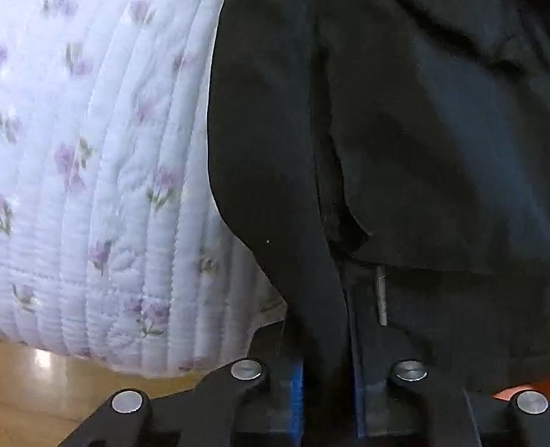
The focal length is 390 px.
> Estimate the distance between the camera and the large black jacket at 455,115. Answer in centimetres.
roughly 16.5 centimetres
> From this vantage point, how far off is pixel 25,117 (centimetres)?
roughly 13.4 centimetres
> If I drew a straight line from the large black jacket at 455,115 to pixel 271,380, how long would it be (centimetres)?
roughly 14.7 centimetres
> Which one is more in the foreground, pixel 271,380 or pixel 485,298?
pixel 271,380
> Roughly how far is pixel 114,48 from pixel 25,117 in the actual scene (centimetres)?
roughly 5.0 centimetres
